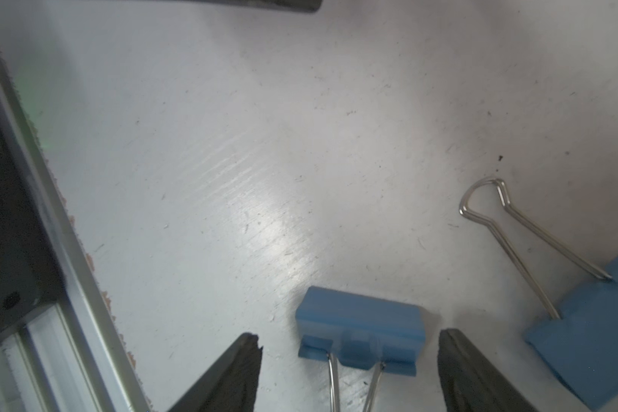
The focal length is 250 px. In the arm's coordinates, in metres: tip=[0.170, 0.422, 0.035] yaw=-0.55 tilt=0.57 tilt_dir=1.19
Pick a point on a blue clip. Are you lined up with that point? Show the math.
Blue clip: at (360, 327)
Where the gripper would land: (343, 335)
Error right in the picture: about 0.006 m
Error up in the picture: about 0.004 m
Picture right, in the arm's axes = (cos(yaw), sin(yaw)) = (cos(-0.55), sin(-0.55)) = (0.853, -0.523)
Picture up, in the arm's axes = (-sin(yaw), cos(yaw)) = (0.523, 0.853)
Move = error right * picture right + error up * picture up = 0.006 * (0.853, -0.523) + 0.004 * (0.523, 0.853) = (0.007, 0.000) m
Target = tip + move = (0.170, 0.422) + (0.007, 0.000) = (0.177, 0.422) m
Length of the move = sqrt(0.007^2 + 0.000^2) = 0.007 m
Lined up (within 0.02 m)? 0.007 < 0.02, so yes
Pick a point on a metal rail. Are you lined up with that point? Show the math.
Metal rail: at (68, 264)
Where the gripper would land: (343, 335)
Error right in the picture: about -0.144 m
Error up in the picture: about 0.020 m
Picture right, in the arm's axes = (cos(yaw), sin(yaw)) = (cos(-0.55), sin(-0.55)) = (0.853, -0.523)
Picture up, in the arm's axes = (-sin(yaw), cos(yaw)) = (0.523, 0.853)
Move = error right * picture right + error up * picture up = -0.144 * (0.853, -0.523) + 0.020 * (0.523, 0.853) = (-0.112, 0.092) m
Target = tip + move = (0.170, 0.422) + (-0.112, 0.092) = (0.058, 0.514) m
Length of the move = sqrt((-0.112)^2 + 0.092^2) = 0.145 m
Lined up (within 0.02 m)? 0.145 >= 0.02, so no
